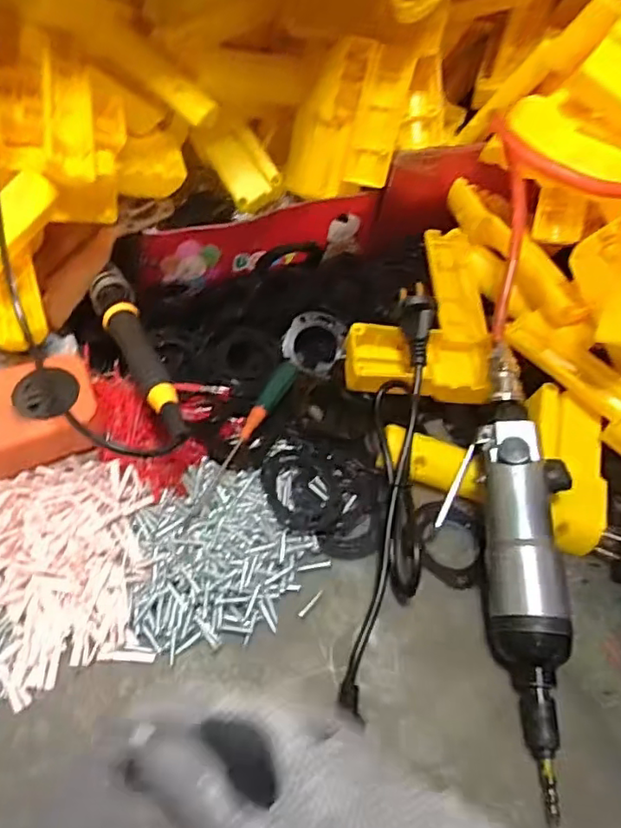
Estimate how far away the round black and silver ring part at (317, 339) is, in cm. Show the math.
Edge pixels: (331, 314), (299, 369)
True size ≈ 5.1 cm
Size in pixels = √((331 - 299)² + (369 - 314)²) = 64 px
Focal length ≈ 590 px
Depth = focal length · true size / size in pixels = 590 · 5.1 / 64 = 47.0 cm
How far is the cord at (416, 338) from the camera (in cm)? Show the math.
Edge pixels: (419, 282), (353, 718)
True size ≈ 27.8 cm
Size in pixels = √((419 - 353)² + (718 - 282)²) = 441 px
Depth = focal length · true size / size in pixels = 590 · 27.8 / 441 = 37.2 cm
